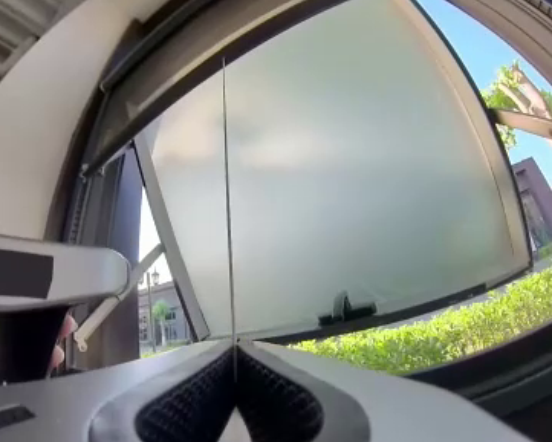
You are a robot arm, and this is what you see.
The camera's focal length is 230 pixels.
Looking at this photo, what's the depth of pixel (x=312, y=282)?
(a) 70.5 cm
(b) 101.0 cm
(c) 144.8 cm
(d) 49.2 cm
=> (d) 49.2 cm
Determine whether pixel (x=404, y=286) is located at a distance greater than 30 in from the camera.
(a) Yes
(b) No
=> (b) No
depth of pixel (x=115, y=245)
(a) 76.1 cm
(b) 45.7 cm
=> (b) 45.7 cm
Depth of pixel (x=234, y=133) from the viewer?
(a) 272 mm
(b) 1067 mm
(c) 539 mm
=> (c) 539 mm
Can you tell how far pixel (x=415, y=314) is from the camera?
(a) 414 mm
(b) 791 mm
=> (a) 414 mm
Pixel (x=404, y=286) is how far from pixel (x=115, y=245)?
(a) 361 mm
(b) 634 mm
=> (b) 634 mm
